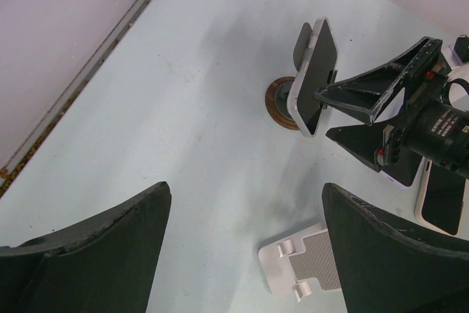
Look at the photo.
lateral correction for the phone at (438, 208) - right
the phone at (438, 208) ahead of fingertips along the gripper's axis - 13.5 cm
